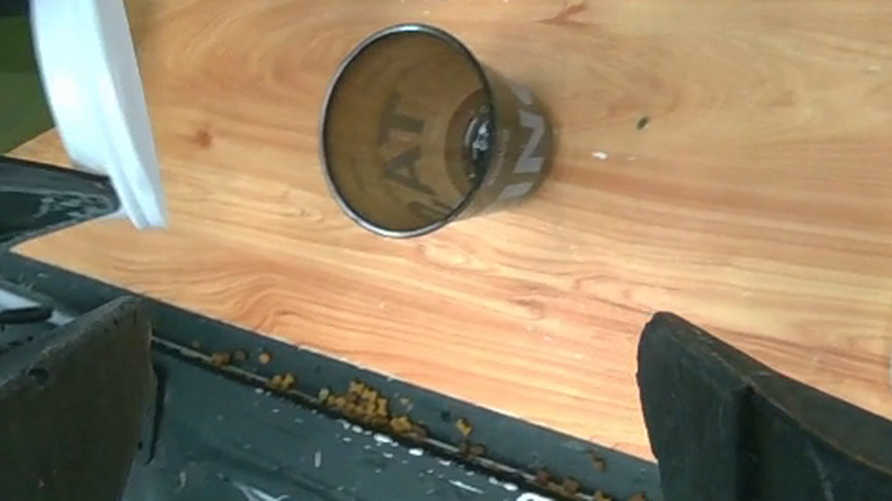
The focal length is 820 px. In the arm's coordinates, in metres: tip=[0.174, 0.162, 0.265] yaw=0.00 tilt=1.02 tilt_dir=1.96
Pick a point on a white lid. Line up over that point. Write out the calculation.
White lid: at (88, 65)
Where the gripper would land: (716, 276)
Offset right in the picture ≈ -0.103 m
Offset up in the picture ≈ 0.061 m
Picture right, in the arm's axes = (cos(yaw), sin(yaw)) = (cos(0.00), sin(0.00)) = (1.000, 0.000)
Picture up, in the arm's axes = (-sin(yaw), cos(yaw)) = (0.000, 1.000)
Move = offset right × picture right + offset up × picture up = -0.103 × (1.000, 0.000) + 0.061 × (0.000, 1.000) = (-0.103, 0.061) m
New position = tip + move = (0.174, 0.162) + (-0.103, 0.061) = (0.071, 0.223) m
Length of the move = √((-0.103)² + 0.061²) = 0.120 m
Lined up before the move (within 0.02 m)? 0.120 ≥ 0.02, so no
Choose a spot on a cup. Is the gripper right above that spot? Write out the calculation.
Cup: at (435, 131)
Where the gripper would land: (716, 276)
Offset right in the picture ≈ -0.134 m
Offset up in the picture ≈ 0.073 m
Picture right, in the arm's axes = (cos(yaw), sin(yaw)) = (cos(0.00), sin(0.00)) = (1.000, 0.000)
Picture up, in the arm's axes = (-sin(yaw), cos(yaw)) = (0.000, 1.000)
Move = offset right × picture right + offset up × picture up = -0.134 × (1.000, 0.000) + 0.073 × (0.000, 1.000) = (-0.134, 0.073) m
New position = tip + move = (0.174, 0.162) + (-0.134, 0.073) = (0.040, 0.235) m
Length of the move = √((-0.134)² + 0.073²) = 0.153 m
Lined up (within 0.02 m)? 0.153 ≥ 0.02, so no
